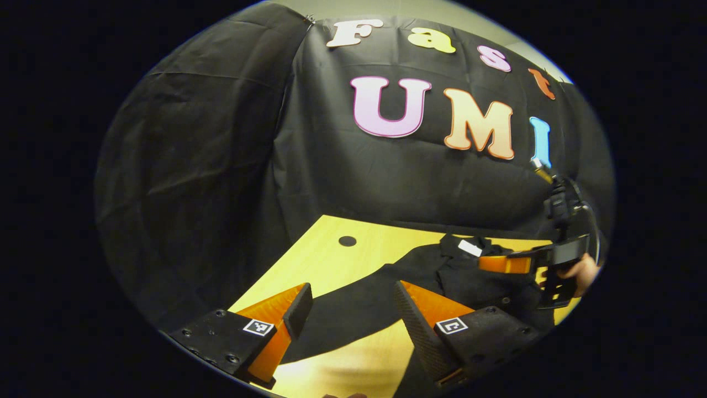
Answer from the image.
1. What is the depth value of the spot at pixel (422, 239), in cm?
The camera is 54.6 centimetres from the spot at pixel (422, 239).
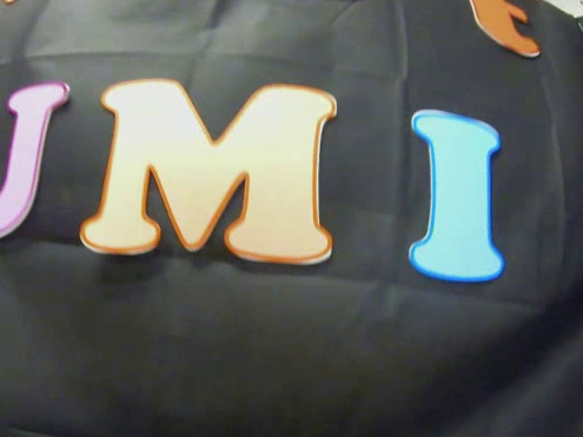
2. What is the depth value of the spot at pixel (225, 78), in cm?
The camera is 57.1 centimetres from the spot at pixel (225, 78).
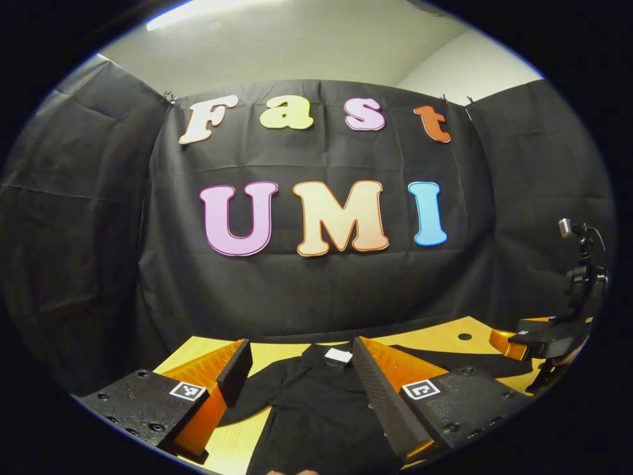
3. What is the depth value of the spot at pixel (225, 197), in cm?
The camera is 77.6 centimetres from the spot at pixel (225, 197).
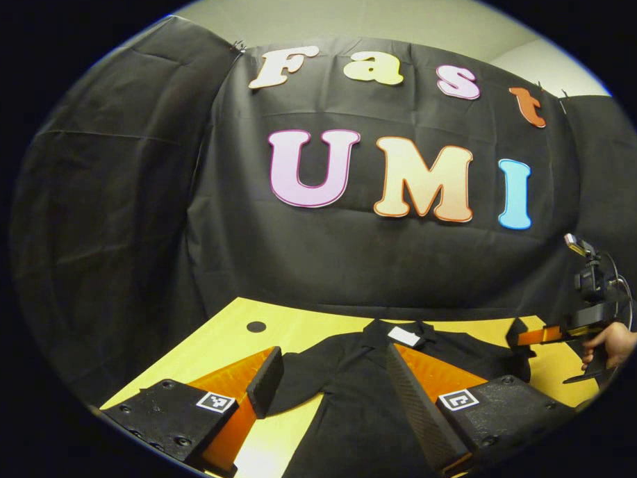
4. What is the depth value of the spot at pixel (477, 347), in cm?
The camera is 39.1 centimetres from the spot at pixel (477, 347).
